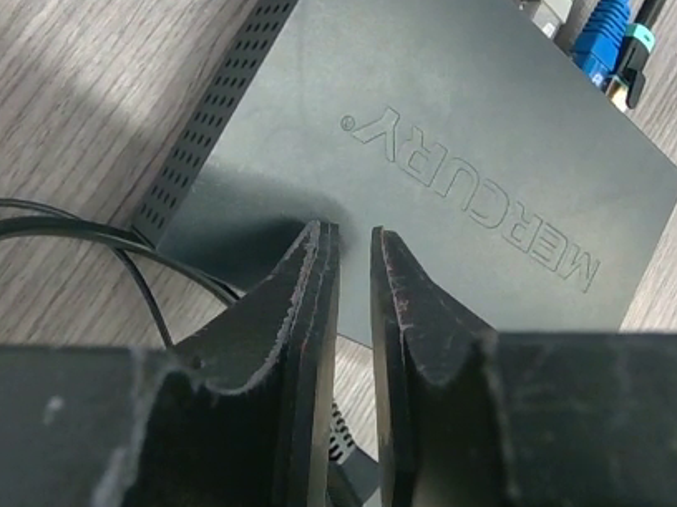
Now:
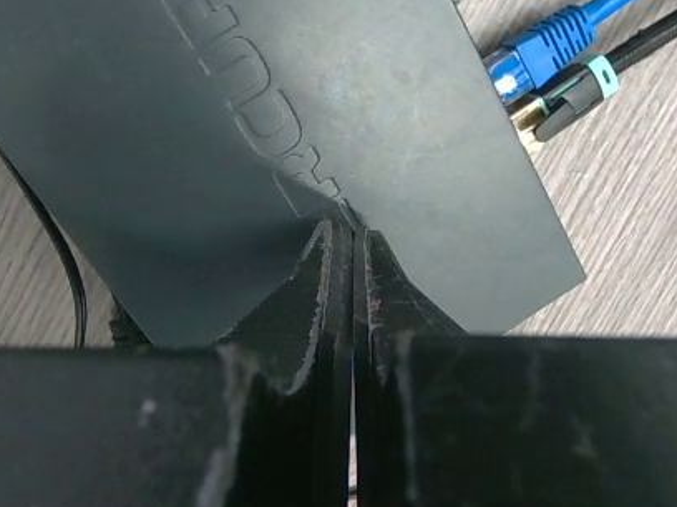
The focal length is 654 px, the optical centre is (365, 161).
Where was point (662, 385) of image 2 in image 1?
on the gripper
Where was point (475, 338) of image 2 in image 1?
on the gripper
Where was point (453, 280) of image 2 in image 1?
hidden
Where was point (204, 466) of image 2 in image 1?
on the gripper
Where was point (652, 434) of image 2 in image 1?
on the gripper
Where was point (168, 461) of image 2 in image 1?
on the gripper
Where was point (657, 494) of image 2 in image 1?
on the gripper
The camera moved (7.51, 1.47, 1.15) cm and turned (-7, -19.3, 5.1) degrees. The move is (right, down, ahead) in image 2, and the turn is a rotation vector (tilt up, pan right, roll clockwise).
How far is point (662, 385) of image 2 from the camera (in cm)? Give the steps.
Same point in image 1: it moves with the camera, so can't triangulate
Depth by eye: about 3.3 cm
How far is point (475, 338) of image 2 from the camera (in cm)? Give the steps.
Same point in image 1: it moves with the camera, so can't triangulate
Depth by eye: about 3.5 cm
